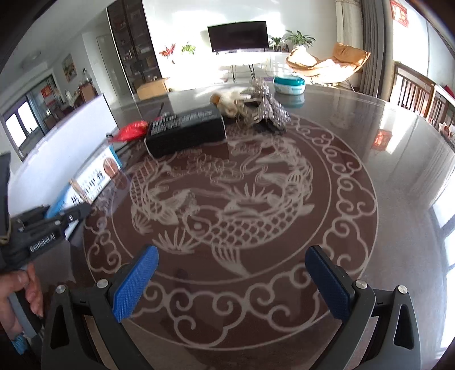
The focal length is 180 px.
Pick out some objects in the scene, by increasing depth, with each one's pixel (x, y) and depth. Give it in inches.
- black box: [168, 135], 7.7 in
- red plastic package: [136, 130], 8.7 in
- teal round container: [291, 85], 11.6 in
- green potted plant: [190, 49], 79.1 in
- cardboard box: [158, 87], 86.6 in

